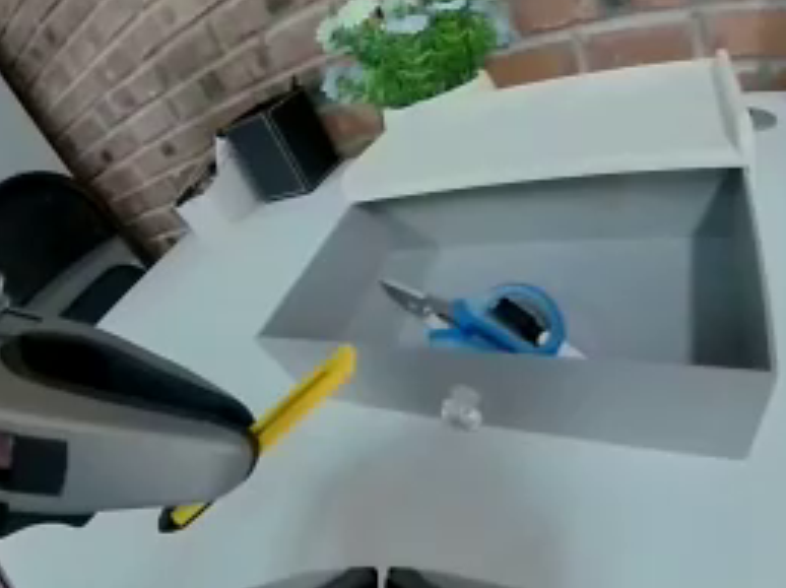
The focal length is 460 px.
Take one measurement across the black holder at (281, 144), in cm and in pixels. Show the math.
Real size: about 11.4 cm
Opposite edges: (245, 168), (323, 125)
Size in pixels = sqrt((323 - 245)^2 + (168 - 125)^2) = 89 px
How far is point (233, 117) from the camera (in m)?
0.628
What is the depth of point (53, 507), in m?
0.111
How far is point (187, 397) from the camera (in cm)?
16.5
